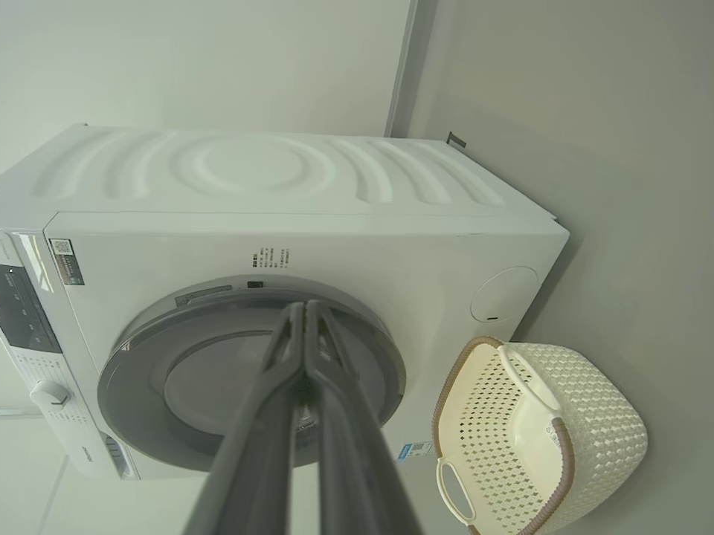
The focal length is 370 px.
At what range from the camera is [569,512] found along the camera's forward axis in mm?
440

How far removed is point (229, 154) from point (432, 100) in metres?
0.665

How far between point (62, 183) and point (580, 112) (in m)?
0.749

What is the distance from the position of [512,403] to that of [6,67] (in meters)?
1.299

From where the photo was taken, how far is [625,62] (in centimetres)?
51.3

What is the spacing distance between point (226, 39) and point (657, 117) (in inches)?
33.46

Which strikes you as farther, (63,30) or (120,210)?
(63,30)

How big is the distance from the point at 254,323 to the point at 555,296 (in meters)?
0.468

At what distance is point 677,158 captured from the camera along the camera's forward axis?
0.450 metres

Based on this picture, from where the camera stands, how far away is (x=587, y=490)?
423 millimetres

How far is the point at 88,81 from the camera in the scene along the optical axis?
0.806m

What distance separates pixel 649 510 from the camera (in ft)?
1.529

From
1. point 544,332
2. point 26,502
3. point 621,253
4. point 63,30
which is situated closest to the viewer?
point 621,253

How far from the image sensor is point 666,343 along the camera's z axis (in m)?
0.458

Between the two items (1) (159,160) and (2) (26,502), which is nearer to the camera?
(1) (159,160)

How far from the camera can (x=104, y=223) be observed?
1.293ft

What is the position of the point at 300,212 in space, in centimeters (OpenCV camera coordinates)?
(-7.2, -7.0, 46.2)

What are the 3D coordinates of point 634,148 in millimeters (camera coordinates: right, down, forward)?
(348, -151, 502)

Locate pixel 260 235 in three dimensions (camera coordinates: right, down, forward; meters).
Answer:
(-0.116, -0.038, 0.434)

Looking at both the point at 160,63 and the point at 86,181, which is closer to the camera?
the point at 86,181

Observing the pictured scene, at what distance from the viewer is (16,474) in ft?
3.353

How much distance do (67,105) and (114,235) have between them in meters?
0.713

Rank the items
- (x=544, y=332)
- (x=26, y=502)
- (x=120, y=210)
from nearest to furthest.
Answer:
(x=120, y=210) < (x=544, y=332) < (x=26, y=502)
